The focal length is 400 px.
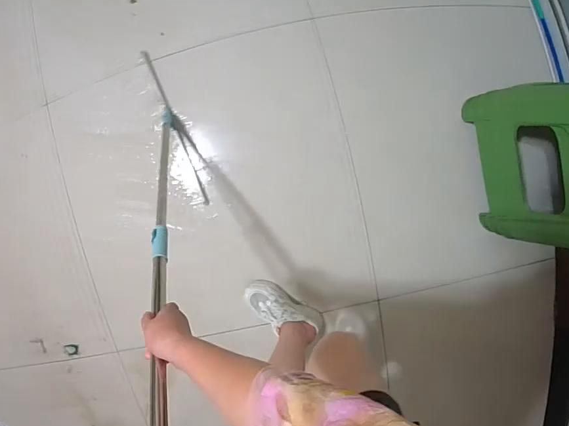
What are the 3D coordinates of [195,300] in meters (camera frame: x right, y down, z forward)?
(-0.234, 0.228, 1.021)

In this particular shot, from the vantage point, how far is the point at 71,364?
3.636ft

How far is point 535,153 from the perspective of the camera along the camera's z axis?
41.35 inches

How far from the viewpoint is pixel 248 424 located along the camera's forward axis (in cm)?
30.8

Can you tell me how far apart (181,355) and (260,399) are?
147 mm

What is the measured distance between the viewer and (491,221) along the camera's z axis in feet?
3.27

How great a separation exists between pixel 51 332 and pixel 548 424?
1.84m

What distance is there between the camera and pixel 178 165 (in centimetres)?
105.9

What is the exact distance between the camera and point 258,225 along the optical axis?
108.8 cm

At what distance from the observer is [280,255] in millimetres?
1087

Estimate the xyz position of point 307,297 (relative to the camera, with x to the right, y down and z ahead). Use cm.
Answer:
(6.3, 22.9, 108.3)

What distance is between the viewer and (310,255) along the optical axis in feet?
3.53

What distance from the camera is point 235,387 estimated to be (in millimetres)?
354

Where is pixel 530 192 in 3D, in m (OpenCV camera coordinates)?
(0.760, -0.096, 1.077)
